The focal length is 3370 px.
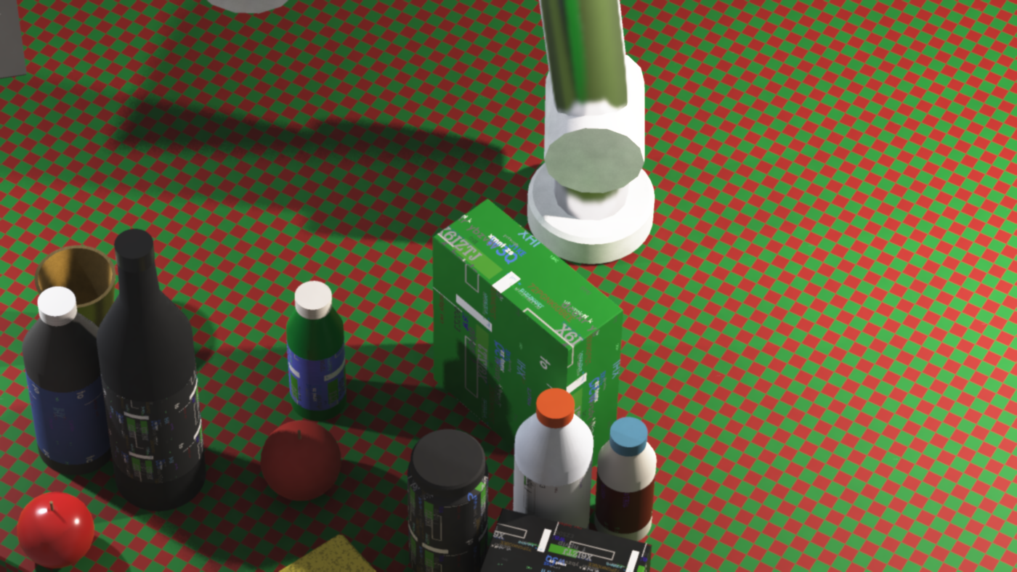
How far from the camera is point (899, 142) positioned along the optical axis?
305.8cm

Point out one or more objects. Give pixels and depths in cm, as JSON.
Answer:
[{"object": "bottle", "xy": [316, 354], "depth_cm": 278.1}]

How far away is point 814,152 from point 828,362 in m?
0.240

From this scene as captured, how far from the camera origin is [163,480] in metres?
2.758

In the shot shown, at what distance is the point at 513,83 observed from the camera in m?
3.099

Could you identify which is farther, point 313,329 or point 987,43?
point 987,43

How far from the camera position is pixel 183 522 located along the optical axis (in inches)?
109.64

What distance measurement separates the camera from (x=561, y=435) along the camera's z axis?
8.741 feet

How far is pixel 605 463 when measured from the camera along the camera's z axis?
2.712 metres

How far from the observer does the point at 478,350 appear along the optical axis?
2.785m

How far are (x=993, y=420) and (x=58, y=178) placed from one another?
2.808 ft

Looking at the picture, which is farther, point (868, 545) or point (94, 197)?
point (94, 197)

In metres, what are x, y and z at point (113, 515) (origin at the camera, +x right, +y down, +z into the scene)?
(-0.326, 0.190, 2.788)

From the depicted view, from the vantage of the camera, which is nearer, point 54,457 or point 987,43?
point 54,457

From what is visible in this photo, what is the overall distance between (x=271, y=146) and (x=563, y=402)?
51.6 cm

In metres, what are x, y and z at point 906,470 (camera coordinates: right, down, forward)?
(0.333, 0.154, 2.827)

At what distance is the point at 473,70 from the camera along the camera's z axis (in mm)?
3108

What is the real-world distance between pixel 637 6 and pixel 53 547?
2.665 ft
